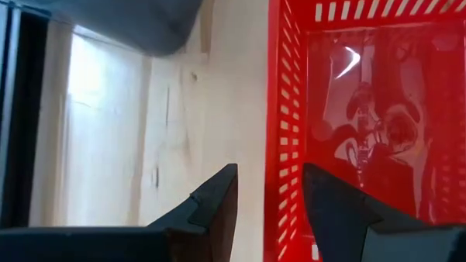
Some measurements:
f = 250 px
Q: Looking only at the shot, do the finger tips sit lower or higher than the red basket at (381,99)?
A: lower
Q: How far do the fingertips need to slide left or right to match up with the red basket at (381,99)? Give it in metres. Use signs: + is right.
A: +0.063
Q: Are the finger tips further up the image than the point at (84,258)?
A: yes
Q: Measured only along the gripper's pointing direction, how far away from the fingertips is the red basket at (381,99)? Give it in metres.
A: 0.040
